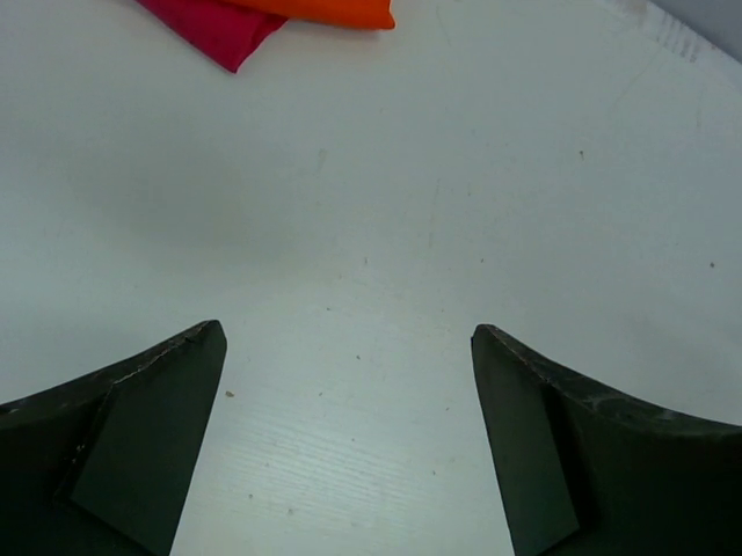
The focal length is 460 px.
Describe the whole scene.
The camera looks down past two dark gripper fingers at a mostly empty white surface with small specks and faint scuffs. At the top edge, towards the left, part of a pinkish-red item and part of an orange item are in view, and they look like fabric. A grey area shows in the top right corner.
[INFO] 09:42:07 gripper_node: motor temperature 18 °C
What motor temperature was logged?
18 °C
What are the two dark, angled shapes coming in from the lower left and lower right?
They look like the two fingers of the gripper the camera is mounted on.
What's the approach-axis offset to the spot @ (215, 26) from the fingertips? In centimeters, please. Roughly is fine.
29
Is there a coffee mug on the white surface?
No, there isn't.
